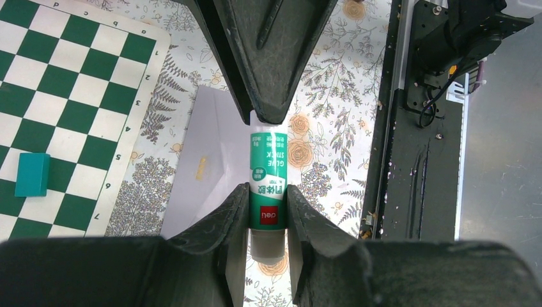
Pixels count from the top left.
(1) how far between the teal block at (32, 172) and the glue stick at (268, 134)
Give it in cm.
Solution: about 32.5 centimetres
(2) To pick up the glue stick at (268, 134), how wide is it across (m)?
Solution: about 0.017 metres
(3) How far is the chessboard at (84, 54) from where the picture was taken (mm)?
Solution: about 352 millimetres
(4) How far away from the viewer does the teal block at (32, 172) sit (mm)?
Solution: about 309 millimetres
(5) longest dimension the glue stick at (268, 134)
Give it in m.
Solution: about 0.070 metres
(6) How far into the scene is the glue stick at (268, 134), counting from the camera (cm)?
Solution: about 13.0 centimetres
